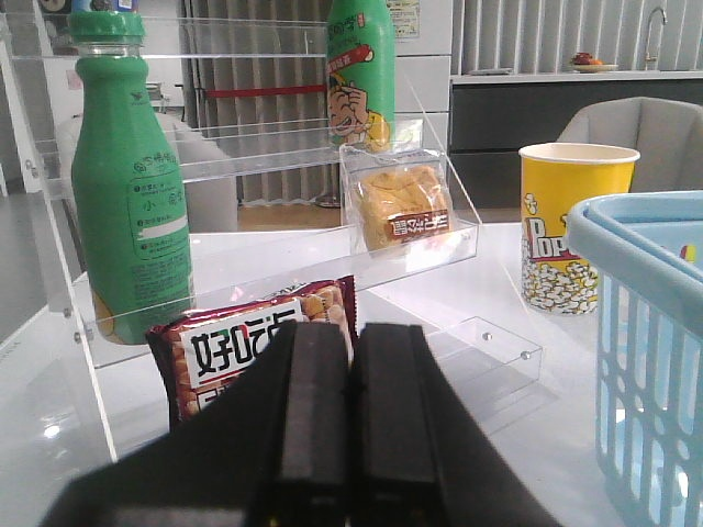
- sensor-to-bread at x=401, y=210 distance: 0.47 meters
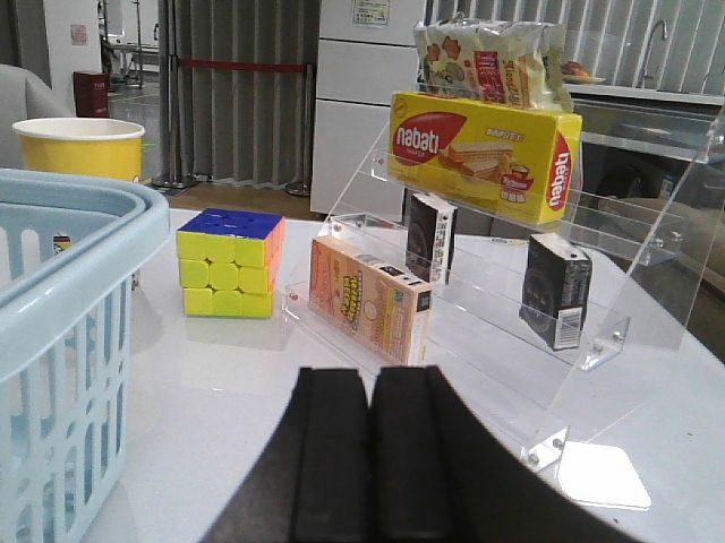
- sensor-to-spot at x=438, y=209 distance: 0.49 meters
